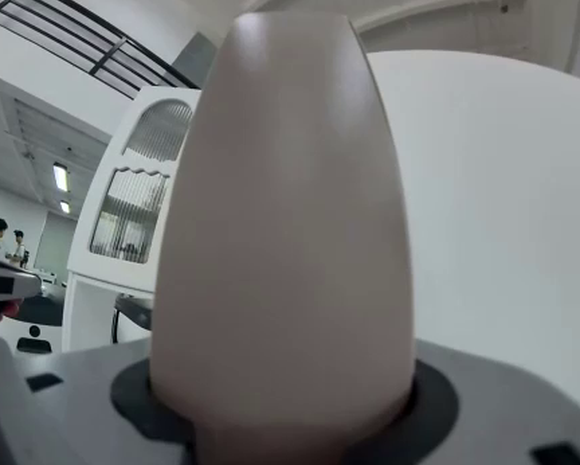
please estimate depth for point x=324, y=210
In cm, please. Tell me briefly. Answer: About 6.2 cm from the camera.
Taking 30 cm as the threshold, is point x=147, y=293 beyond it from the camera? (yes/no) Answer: Yes.
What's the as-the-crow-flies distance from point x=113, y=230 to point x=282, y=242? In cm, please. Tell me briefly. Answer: 57.8 cm
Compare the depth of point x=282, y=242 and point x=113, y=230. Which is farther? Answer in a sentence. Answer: Point x=113, y=230 is farther.
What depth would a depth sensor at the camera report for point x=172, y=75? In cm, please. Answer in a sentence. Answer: It's roughly 201.9 cm from the lens.
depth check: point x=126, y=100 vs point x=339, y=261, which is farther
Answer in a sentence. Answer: Point x=126, y=100 is the farther one.
